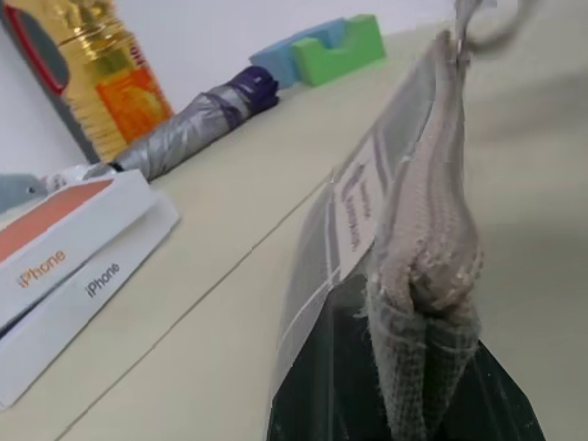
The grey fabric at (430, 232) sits 6.4 cm from the camera.
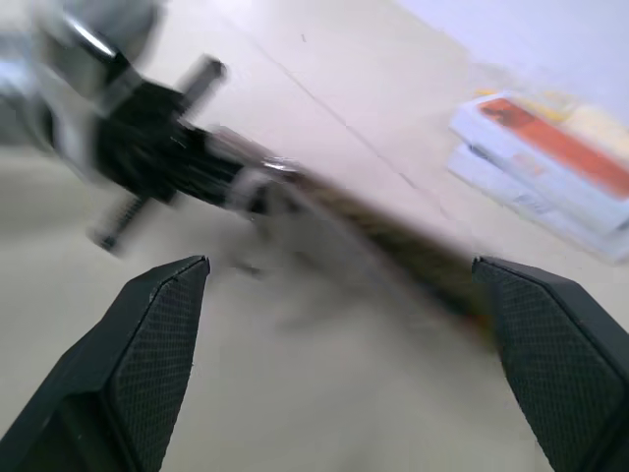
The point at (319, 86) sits 43.7 cm from the camera.
